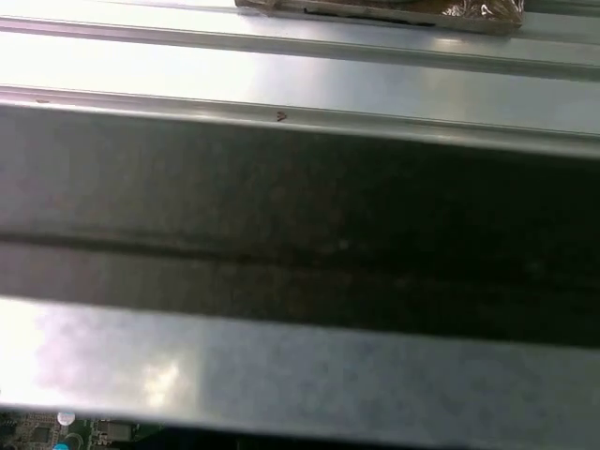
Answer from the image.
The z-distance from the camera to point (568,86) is 206 millimeters.
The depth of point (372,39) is 207 millimeters.
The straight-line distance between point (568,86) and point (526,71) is 25 millimeters.
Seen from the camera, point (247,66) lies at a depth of 206 millimeters.
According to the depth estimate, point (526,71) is 207 millimeters from the camera.
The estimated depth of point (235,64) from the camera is 206 millimeters.
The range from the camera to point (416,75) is 206 millimeters.
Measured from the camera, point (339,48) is 207 millimeters away.
